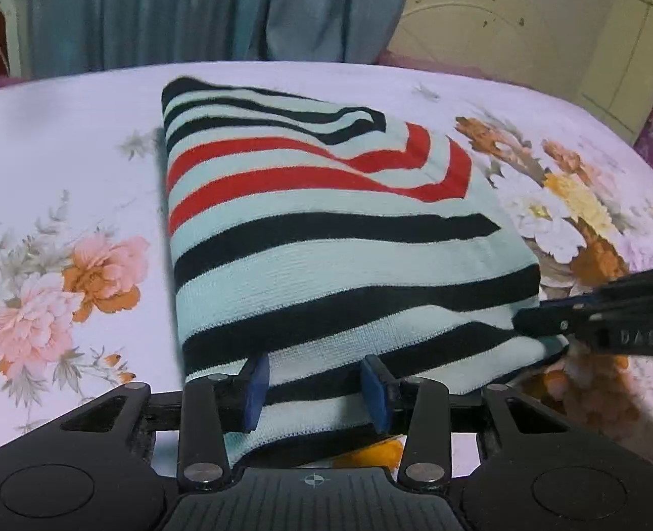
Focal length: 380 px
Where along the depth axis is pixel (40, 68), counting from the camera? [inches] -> 39.1 in
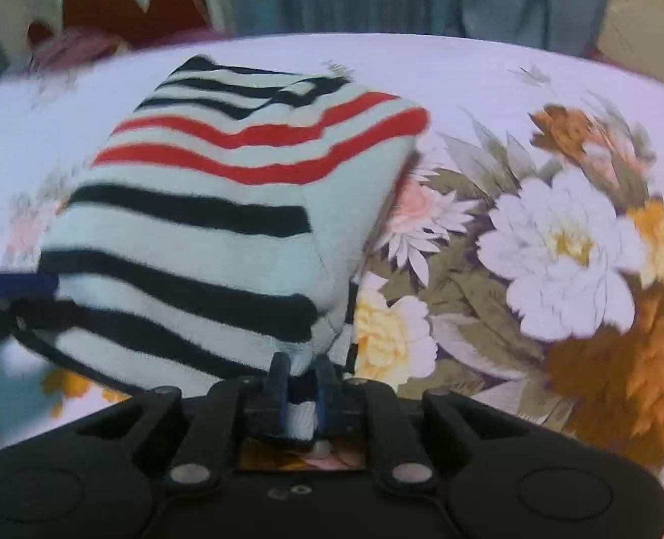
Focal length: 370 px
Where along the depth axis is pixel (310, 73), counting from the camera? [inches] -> 14.1 in
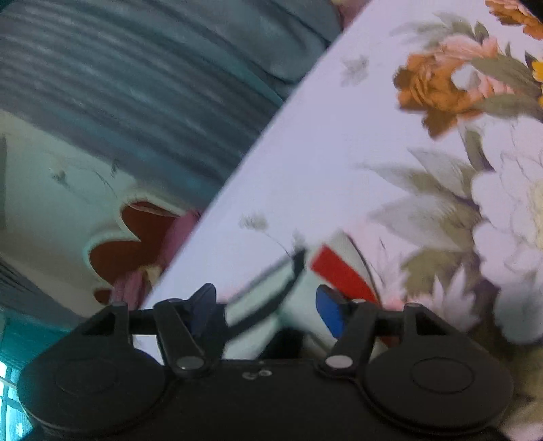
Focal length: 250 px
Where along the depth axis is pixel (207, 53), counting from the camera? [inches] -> 37.8 in
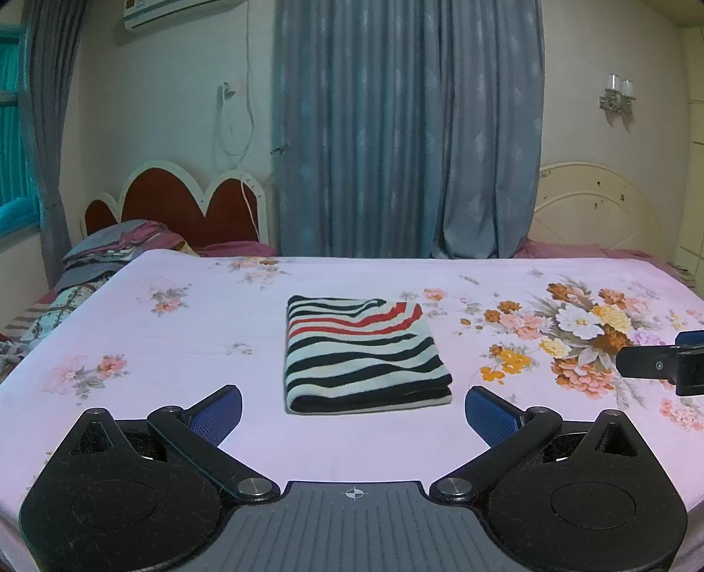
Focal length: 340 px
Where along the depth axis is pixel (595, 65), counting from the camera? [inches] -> 53.7 in
